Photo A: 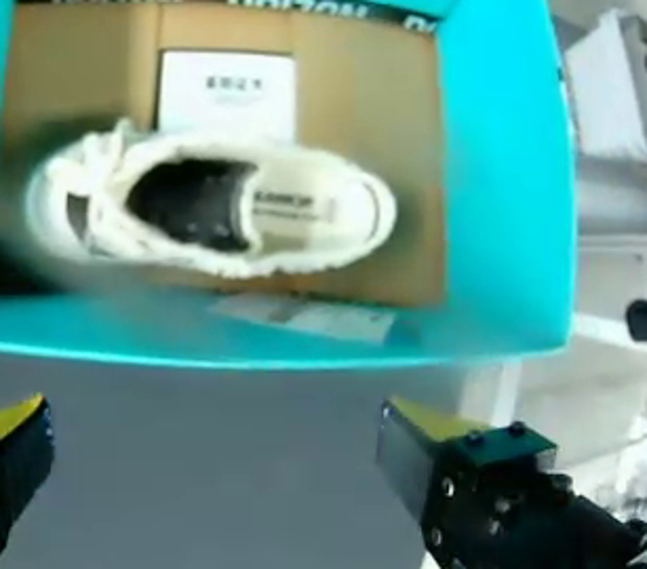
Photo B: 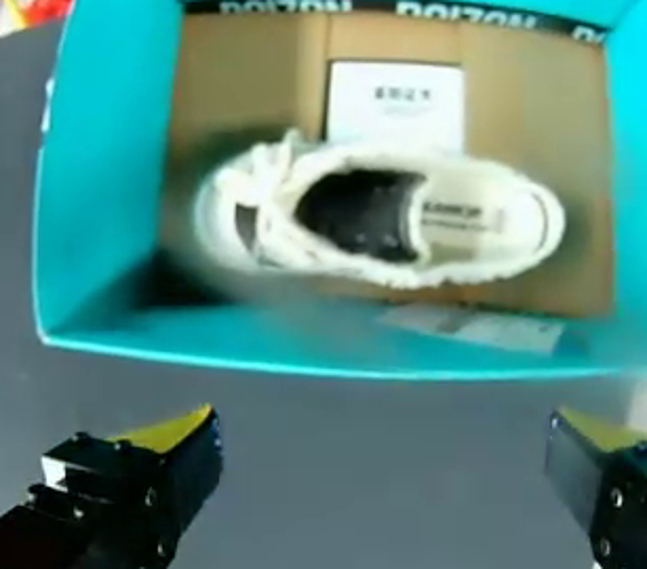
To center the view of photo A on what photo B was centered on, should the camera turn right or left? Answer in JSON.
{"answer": "left"}
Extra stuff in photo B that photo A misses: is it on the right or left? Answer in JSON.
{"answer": "left"}
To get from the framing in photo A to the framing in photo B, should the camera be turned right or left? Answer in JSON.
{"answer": "left"}
